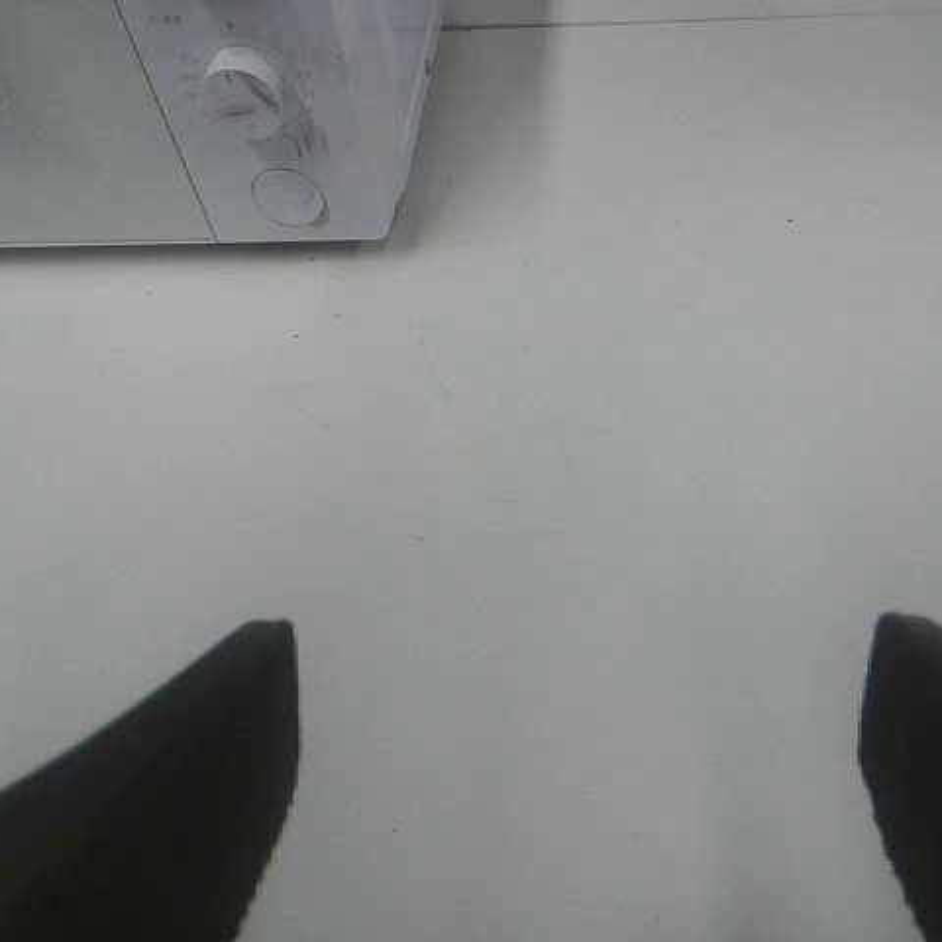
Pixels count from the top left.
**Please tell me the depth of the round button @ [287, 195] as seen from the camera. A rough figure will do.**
0.50 m

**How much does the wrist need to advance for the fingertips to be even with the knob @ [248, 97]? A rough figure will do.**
0.36 m

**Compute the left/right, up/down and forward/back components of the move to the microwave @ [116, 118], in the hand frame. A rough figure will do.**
left: 0.21 m, up: 0.04 m and forward: 0.39 m

